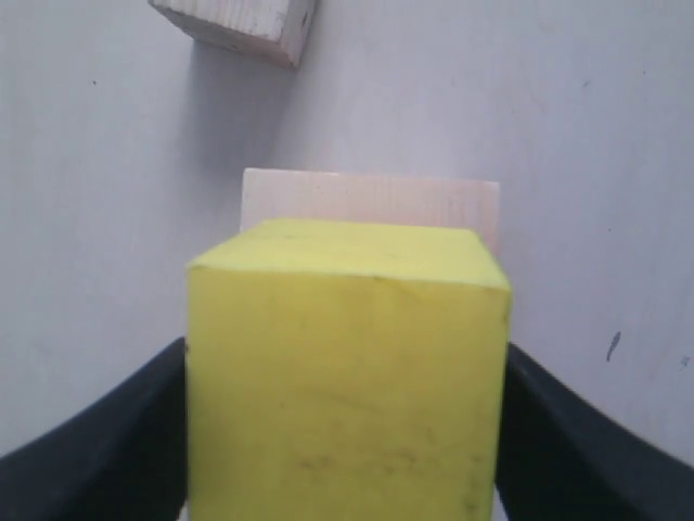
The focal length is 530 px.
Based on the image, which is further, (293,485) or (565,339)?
(565,339)

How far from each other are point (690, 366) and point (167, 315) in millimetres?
237

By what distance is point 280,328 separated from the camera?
3.39 inches

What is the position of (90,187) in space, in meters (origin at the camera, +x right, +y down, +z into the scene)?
(-0.117, -0.022, 0.247)

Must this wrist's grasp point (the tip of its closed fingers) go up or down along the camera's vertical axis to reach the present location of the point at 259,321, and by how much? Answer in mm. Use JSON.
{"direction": "up", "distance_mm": 18}

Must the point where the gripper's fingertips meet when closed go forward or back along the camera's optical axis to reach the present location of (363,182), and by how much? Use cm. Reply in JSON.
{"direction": "forward", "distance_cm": 4.1}

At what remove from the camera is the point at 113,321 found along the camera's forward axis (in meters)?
0.25

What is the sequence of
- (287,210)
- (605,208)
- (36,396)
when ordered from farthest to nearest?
(36,396) > (605,208) > (287,210)

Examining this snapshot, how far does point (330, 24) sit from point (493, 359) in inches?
7.46

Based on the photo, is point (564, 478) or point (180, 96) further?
point (180, 96)

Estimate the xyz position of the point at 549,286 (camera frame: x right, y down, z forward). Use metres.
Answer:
(0.091, 0.022, 0.239)

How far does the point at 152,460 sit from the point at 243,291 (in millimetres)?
27

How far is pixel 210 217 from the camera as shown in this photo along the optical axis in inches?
9.63

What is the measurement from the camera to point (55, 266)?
25.1cm

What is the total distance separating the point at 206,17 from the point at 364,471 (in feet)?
0.53

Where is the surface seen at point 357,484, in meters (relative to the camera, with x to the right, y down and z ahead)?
(0.002, 0.040, 0.087)

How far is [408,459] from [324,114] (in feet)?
0.58

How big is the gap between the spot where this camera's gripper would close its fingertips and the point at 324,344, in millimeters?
37

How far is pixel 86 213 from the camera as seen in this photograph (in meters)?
0.25

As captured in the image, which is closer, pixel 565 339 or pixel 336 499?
pixel 336 499

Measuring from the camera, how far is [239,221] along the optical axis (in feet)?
0.80

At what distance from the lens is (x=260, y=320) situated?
0.09m

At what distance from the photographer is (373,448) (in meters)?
0.09

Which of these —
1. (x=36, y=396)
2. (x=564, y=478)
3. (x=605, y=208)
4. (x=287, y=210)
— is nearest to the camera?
(x=564, y=478)

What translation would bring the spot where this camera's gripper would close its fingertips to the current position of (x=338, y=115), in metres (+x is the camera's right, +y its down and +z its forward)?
(-0.004, -0.086, 0.118)

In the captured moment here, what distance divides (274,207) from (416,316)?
3.43 inches

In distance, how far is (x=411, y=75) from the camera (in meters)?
0.23
